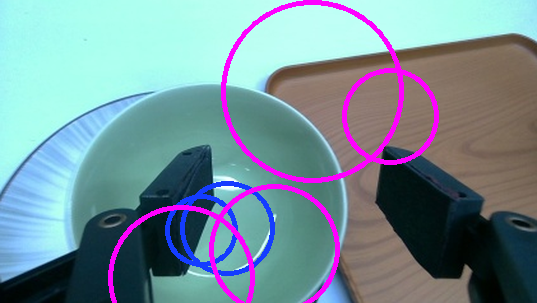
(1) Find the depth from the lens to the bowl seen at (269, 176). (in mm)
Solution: About 186 mm.
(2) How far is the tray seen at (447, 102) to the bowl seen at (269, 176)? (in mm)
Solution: About 221 mm.
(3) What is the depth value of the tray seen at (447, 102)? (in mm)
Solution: About 286 mm.
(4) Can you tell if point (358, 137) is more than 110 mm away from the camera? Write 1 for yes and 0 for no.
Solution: 1
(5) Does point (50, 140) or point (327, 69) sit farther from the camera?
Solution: Point (327, 69).
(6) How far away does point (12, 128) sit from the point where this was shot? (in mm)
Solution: About 191 mm.
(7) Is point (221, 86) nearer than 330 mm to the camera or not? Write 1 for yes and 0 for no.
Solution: 1
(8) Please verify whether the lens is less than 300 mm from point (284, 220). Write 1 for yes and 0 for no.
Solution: 1
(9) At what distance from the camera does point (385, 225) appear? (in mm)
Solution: About 207 mm.
